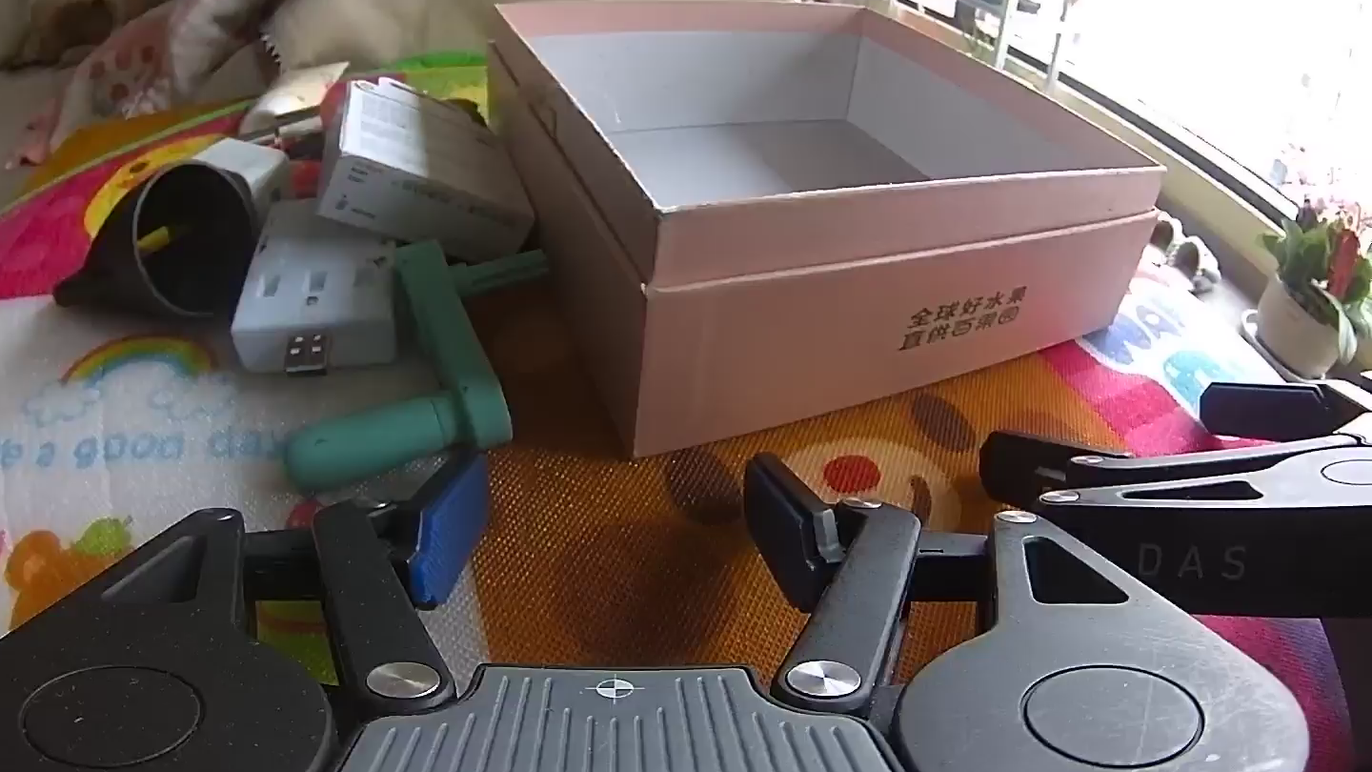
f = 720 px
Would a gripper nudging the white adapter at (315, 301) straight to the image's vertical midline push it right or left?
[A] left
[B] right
B
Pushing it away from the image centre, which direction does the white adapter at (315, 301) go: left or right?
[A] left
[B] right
A
